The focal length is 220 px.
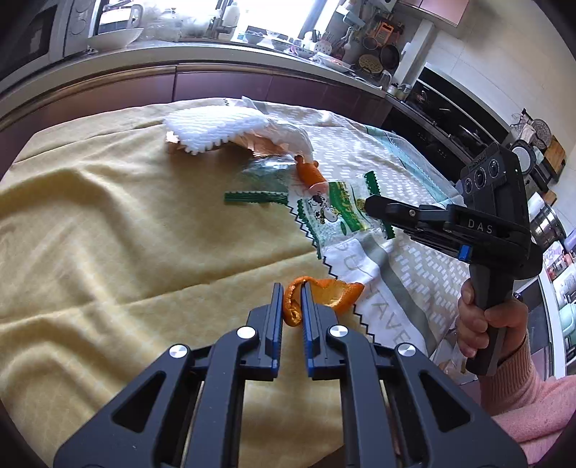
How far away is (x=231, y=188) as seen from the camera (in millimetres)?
201

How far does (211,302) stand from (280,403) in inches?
2.97

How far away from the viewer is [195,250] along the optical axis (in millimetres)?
147

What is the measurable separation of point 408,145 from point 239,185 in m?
0.591

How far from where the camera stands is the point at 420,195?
0.363 meters

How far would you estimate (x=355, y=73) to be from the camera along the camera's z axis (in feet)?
4.300

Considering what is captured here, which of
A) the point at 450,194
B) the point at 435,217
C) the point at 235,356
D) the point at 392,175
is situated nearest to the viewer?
the point at 235,356

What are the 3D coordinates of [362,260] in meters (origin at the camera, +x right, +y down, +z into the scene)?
(0.068, 0.025, 0.201)

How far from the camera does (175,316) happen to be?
11.4 centimetres

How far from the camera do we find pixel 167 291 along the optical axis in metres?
0.122

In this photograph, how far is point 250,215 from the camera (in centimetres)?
19.0

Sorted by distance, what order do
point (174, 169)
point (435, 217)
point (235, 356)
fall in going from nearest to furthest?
point (235, 356), point (435, 217), point (174, 169)

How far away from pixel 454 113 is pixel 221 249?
1.889m

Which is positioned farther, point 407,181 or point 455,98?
point 455,98

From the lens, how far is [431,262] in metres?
0.242

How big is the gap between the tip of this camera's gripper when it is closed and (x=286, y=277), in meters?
0.031

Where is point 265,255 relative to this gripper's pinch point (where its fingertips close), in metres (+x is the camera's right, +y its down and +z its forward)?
(-0.018, -0.018, 0.037)

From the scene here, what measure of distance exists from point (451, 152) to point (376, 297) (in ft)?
4.789

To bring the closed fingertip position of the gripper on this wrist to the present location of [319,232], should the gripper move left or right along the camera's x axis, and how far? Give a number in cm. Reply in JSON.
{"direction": "right", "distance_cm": 2.6}

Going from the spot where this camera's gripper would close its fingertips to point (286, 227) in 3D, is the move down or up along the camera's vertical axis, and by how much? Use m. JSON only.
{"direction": "up", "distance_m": 0.040}

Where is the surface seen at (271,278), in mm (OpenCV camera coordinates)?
(-13, 33, 157)

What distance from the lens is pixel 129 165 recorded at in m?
0.170

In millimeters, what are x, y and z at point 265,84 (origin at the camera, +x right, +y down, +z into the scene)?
(-84, -501, 627)

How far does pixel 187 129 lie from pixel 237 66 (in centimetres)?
53.9

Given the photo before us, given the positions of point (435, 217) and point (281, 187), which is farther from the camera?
point (281, 187)

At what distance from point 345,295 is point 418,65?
7.094 feet
